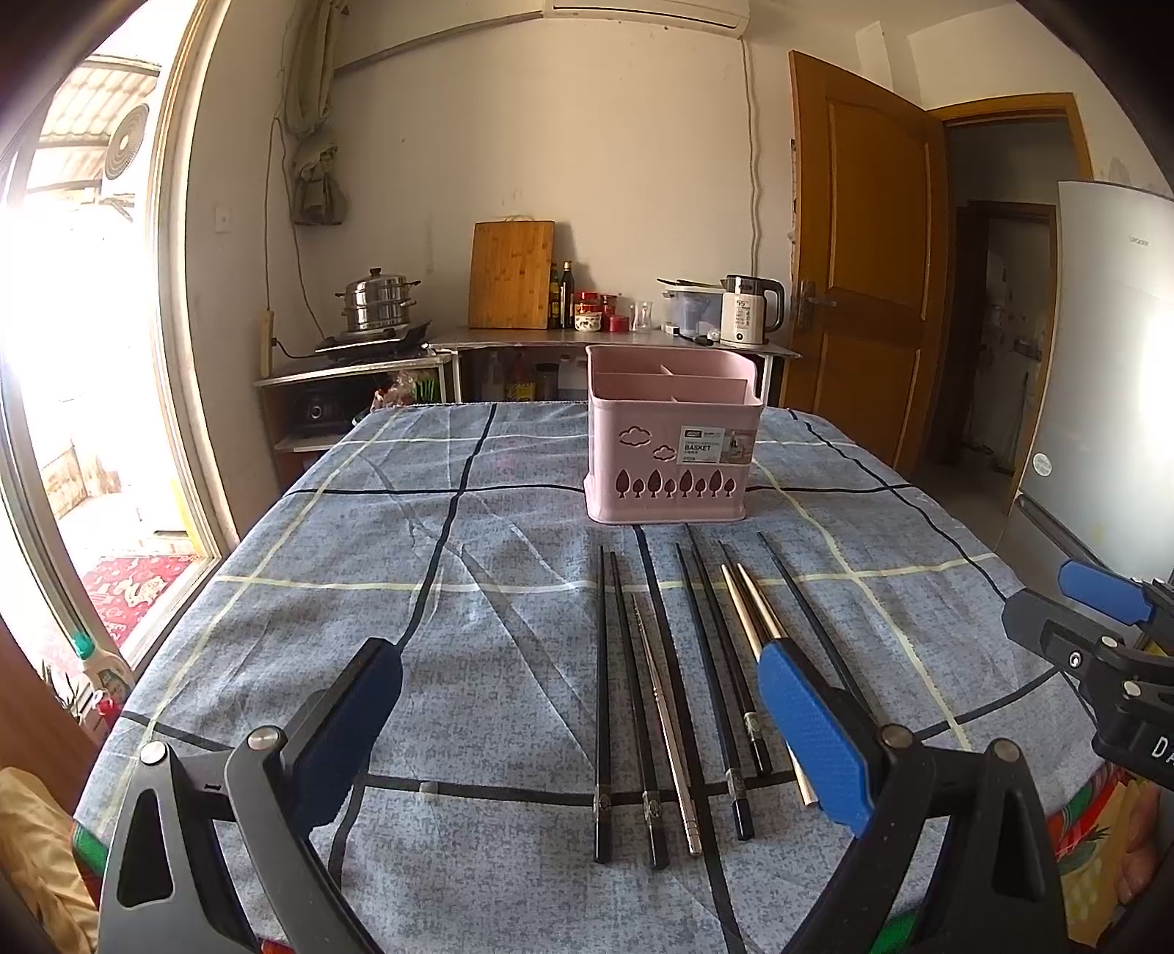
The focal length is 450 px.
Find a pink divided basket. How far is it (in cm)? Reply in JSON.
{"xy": [670, 415], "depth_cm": 35.2}
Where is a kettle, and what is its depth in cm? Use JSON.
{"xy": [743, 303], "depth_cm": 123.6}
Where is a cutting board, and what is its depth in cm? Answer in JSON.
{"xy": [511, 253], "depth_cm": 148.3}
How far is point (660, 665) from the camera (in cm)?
25.2
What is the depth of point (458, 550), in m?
0.347
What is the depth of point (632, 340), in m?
1.370
